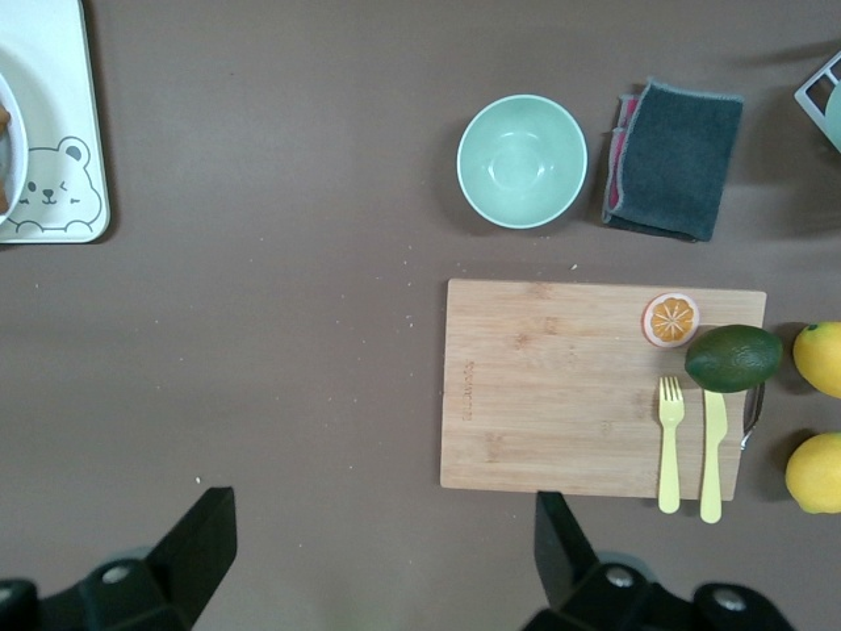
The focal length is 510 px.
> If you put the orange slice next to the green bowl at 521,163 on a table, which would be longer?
green bowl
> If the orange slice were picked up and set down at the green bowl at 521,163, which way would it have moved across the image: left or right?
left
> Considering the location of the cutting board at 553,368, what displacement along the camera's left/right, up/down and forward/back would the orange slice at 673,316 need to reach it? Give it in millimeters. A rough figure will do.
118 to the left, 56 down, 22 forward
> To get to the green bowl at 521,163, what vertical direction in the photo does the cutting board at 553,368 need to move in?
up
